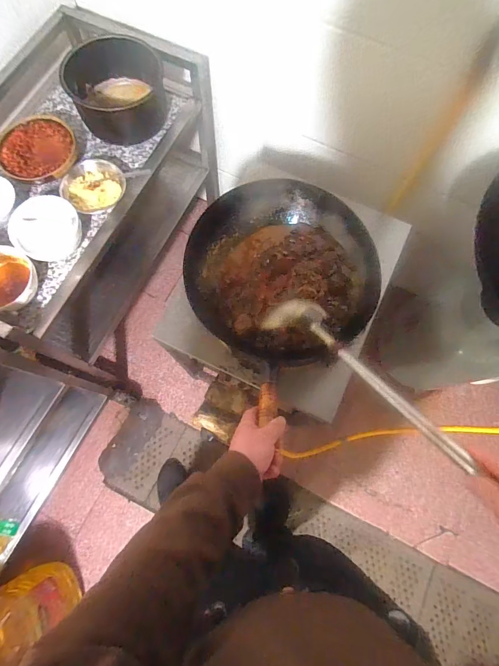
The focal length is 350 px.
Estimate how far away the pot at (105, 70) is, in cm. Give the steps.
Opposite edges: (116, 35), (116, 145)
True size ≈ 27.4 cm
Apparent size = 145 - 35 = 110 px
Distance = focal length * true size / apparent size = 350 * 27.4 / 110 = 87.2 cm
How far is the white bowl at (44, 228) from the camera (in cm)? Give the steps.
Opposite edges: (7, 228), (81, 228)
True size ≈ 16.6 cm
Apparent size = 81 - 7 = 74 px
Distance = focal length * true size / apparent size = 350 * 16.6 / 74 = 78.5 cm
